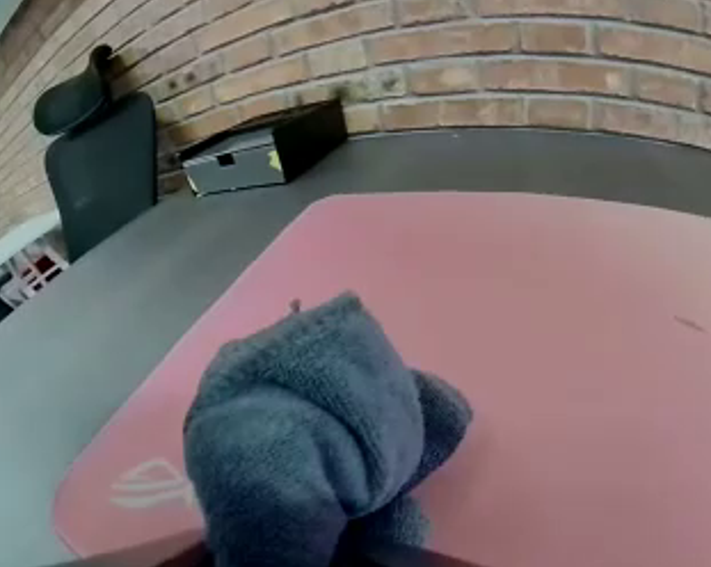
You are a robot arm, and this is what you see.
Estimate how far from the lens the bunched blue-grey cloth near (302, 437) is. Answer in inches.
It's about 3.0 inches away.
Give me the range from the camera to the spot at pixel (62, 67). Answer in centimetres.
I'd say 77.1 centimetres.
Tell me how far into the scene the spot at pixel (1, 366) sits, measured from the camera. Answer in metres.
Maybe 0.236 metres.
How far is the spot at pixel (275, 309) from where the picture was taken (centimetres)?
Somewhere near 23.5 centimetres.
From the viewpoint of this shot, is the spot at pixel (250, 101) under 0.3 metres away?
no
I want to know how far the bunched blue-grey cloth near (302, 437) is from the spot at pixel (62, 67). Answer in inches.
Estimated: 51.4 inches.
